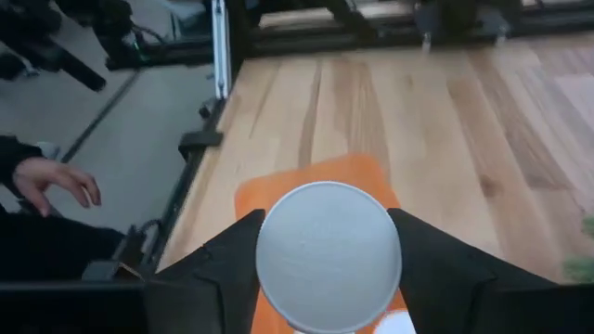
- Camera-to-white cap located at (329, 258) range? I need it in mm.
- 85 millimeters
